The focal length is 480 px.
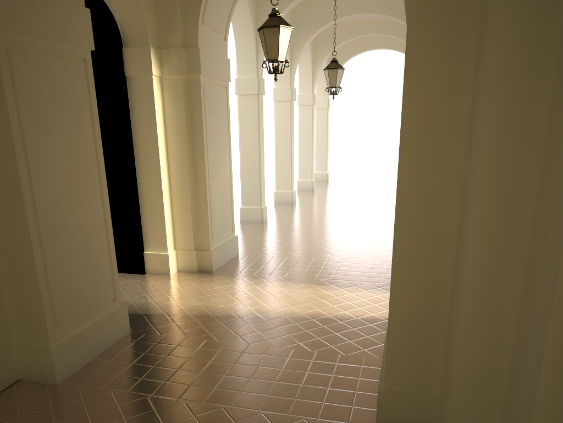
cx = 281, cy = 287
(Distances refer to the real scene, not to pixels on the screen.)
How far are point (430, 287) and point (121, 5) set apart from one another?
710cm

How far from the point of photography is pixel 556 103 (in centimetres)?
231

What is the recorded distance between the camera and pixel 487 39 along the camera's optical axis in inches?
111

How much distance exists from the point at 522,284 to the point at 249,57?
12184 millimetres

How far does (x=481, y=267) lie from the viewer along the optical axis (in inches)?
114

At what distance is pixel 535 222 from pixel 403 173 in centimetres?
144

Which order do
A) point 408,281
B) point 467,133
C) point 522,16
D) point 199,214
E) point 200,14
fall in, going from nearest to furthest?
1. point 522,16
2. point 467,133
3. point 408,281
4. point 200,14
5. point 199,214

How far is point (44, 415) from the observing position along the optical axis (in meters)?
4.81

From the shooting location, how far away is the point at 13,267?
5088mm

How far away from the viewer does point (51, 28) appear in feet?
16.2

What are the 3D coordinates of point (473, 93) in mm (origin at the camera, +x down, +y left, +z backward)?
(-1341, -1327, -3326)

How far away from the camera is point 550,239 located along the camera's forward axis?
7.35ft

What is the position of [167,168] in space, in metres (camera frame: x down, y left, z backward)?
(-2.22, 2.12, -8.96)

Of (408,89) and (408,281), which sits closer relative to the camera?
(408,89)

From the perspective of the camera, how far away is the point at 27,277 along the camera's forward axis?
5.08 m

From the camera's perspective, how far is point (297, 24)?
1606cm

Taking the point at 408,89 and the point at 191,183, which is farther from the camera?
the point at 191,183

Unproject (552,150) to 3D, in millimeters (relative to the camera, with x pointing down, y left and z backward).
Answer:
(-664, -1304, -2314)

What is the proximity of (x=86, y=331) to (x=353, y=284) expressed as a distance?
15.4 feet

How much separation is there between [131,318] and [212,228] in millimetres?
2870

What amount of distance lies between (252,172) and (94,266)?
28.9 ft

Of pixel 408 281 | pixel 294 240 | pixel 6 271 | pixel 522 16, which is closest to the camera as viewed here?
pixel 522 16

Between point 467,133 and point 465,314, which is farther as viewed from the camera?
point 467,133
